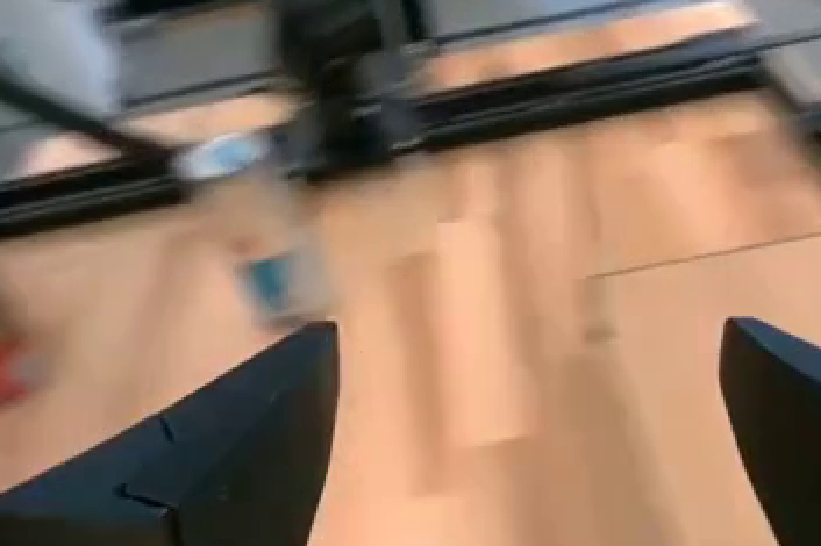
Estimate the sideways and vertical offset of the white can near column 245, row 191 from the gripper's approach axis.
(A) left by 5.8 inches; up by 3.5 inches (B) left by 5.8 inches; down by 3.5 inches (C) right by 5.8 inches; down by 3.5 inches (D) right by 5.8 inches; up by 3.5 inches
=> B
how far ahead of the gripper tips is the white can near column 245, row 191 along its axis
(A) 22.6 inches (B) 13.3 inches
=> B
